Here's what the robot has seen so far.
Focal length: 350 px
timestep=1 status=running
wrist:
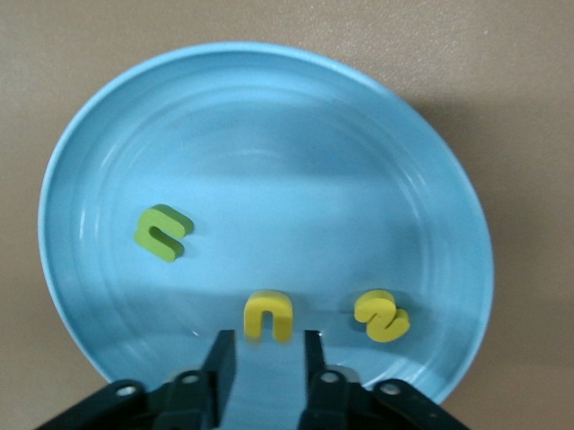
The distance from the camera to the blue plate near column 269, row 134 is 14.5 cm.
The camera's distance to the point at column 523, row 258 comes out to 15.1 cm.
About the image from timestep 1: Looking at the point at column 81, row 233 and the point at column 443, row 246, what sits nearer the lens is the point at column 443, row 246.
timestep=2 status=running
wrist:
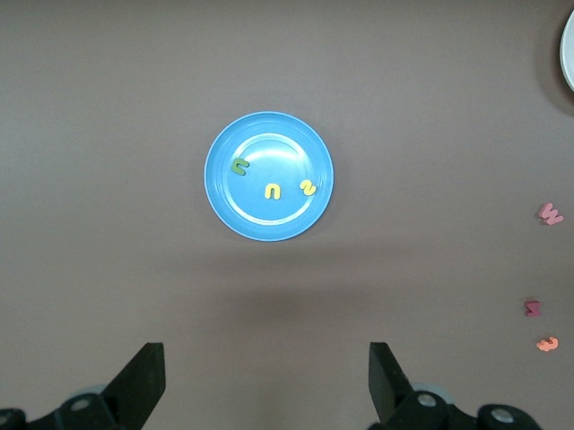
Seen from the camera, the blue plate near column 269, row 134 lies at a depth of 54.1 cm.
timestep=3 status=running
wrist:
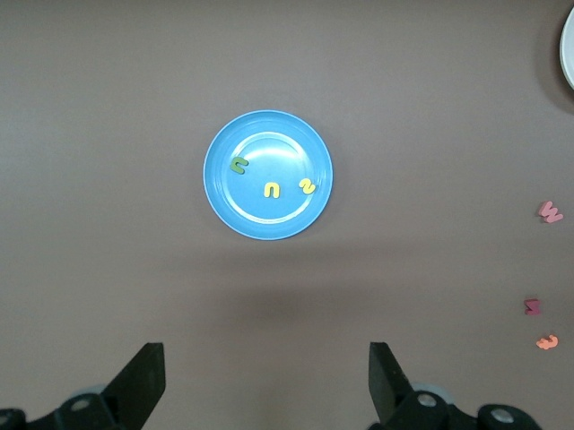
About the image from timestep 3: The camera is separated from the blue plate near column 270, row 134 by 54.0 cm.
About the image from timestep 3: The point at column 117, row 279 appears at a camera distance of 57.8 cm.
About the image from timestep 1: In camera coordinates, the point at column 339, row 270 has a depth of 16.2 cm.
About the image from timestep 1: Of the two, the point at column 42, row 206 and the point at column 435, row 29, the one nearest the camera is the point at column 435, row 29.
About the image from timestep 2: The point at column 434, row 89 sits 53.4 cm from the camera.
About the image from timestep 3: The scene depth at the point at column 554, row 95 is 53.1 cm.
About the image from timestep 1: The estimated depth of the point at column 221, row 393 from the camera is 12.9 cm.
